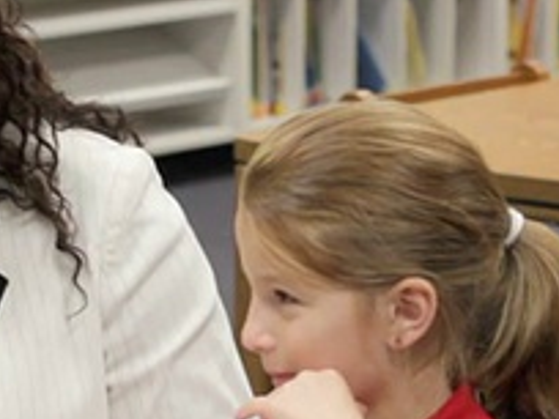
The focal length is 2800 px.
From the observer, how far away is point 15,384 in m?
2.19

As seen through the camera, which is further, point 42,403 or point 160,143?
point 160,143

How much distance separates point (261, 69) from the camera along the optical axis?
24.1 feet

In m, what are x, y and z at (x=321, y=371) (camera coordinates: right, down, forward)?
(0.03, 0.11, 1.86)

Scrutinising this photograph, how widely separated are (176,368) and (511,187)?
4.41ft

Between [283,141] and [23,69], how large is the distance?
1.32 ft

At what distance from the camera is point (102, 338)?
88.2 inches

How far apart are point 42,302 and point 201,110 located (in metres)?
5.04

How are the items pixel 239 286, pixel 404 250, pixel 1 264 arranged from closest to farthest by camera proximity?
pixel 404 250, pixel 1 264, pixel 239 286

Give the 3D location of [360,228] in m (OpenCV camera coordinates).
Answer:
(0.05, 0.01, 1.86)

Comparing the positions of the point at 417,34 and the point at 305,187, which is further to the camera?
the point at 417,34

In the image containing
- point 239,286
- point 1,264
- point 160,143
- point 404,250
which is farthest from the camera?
point 160,143

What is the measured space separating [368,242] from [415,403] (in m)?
0.13

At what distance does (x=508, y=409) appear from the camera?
6.49ft

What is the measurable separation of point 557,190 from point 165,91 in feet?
11.7

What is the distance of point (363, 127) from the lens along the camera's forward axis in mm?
1900

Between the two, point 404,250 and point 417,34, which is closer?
point 404,250

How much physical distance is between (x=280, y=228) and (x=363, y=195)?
0.19 feet

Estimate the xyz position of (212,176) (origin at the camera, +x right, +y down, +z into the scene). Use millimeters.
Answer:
(-171, -84, 7159)

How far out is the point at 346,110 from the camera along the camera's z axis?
1931mm

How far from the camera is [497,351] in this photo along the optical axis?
192 centimetres

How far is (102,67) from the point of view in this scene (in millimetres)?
7085

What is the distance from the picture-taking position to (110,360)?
7.38 feet
